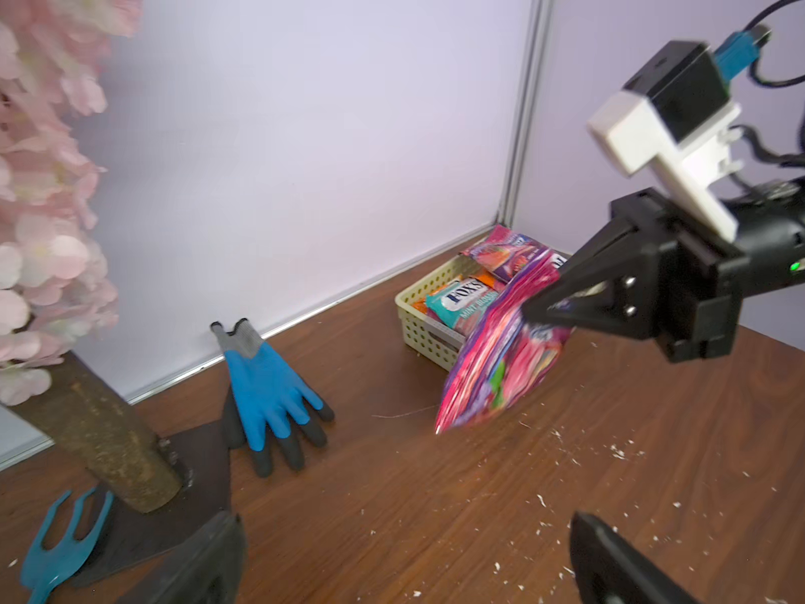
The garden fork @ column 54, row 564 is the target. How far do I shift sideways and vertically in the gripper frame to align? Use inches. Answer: left by 13.4 in, then down by 9.9 in
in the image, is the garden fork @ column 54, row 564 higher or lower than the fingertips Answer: lower
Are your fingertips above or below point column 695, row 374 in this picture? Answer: below
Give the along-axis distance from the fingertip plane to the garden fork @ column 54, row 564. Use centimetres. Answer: around 13.4 cm
